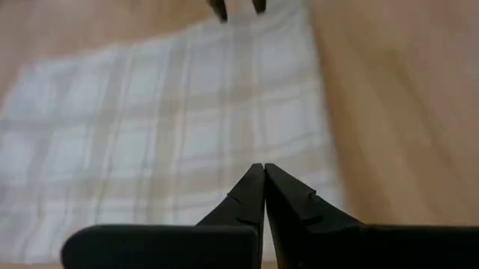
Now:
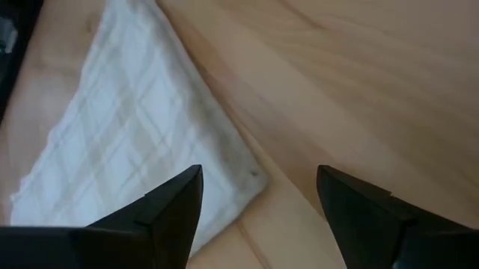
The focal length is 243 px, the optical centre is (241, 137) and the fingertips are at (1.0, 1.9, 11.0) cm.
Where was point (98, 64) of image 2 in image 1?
[220, 34]
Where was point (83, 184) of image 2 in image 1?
[137, 122]
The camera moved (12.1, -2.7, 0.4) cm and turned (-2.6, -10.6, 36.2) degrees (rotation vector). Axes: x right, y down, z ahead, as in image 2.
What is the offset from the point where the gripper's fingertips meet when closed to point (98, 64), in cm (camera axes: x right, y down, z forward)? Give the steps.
Match in image 1: (220, 34)
Lens distortion: small
With the camera's turn undone = (220, 34) rotated by (2.6, 10.6, -36.2) degrees = (202, 43)
Shift in x = 202 - 98 = 104 px
Pixels from centre = 202 - 241 = -39 px
Depth = (focal length * move right - pixels from centre * move ahead) / shift = (243 * 12.1 - (-39) * 0.4) / 104 = (2940.3 - (-15.6)) / 104 = 2955.9 / 104 = 28.4 cm
Right of the camera ≈ -16.9 cm
Down from the camera ≈ -8.6 cm
Offset = (right, down, depth) - fingertips = (-16.9, -8.6, 28.4) - (1.0, 1.9, 11.0) = (-17.9, -10.5, 17.4) cm
Would closing now pinch that exact spot? no
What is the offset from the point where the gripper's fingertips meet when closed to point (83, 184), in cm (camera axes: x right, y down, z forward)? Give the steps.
Match in image 1: (137, 122)
Lens distortion: small
With the camera's turn undone = (137, 122) rotated by (2.6, 10.6, -36.2) degrees = (191, 160)
Shift in x = 191 - 83 = 108 px
Pixels from centre = 191 - 241 = -50 px
Depth = (focal length * move right - pixels from centre * move ahead) / shift = (243 * 12.1 - (-50) * 0.4) / 108 = (2940.3 - (-20)) / 108 = 2960.3 / 108 = 27.4 cm
Right of the camera ≈ -18.0 cm
Down from the camera ≈ 5.5 cm
Offset = (right, down, depth) - fingertips = (-18.0, 5.5, 27.4) - (1.0, 1.9, 11.0) = (-19.0, 3.6, 16.4) cm
Would closing now pinch that exact spot? no
